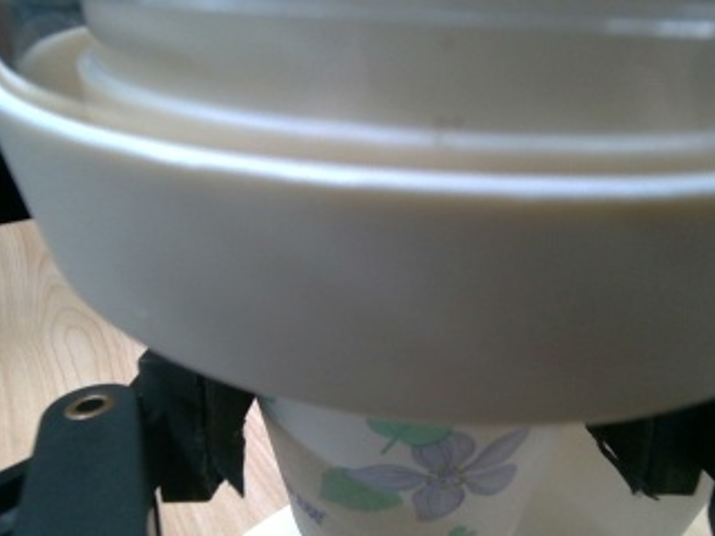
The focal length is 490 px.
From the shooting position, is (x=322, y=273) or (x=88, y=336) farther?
(x=88, y=336)

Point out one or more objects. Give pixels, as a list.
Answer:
- flowered cup (423, 470)

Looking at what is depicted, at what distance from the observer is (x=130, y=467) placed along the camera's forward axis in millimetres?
57

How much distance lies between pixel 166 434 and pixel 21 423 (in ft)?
0.697

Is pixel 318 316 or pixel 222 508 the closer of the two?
pixel 318 316

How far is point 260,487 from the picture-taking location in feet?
0.687

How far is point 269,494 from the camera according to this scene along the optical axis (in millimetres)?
207

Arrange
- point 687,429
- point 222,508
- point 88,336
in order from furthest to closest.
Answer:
point 88,336 → point 222,508 → point 687,429

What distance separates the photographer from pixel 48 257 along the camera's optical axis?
354mm

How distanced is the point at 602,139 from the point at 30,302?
342 mm

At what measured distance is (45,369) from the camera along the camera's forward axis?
26.3cm

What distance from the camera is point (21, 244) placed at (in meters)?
0.367

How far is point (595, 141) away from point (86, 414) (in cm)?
8.5

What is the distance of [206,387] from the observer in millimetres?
71

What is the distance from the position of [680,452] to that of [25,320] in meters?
0.334

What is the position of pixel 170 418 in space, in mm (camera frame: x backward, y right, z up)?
(-72, -28, -22)

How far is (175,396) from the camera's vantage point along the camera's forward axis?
2.81 inches

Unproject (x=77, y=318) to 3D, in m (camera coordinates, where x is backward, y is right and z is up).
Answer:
(-0.299, -0.171, -0.031)
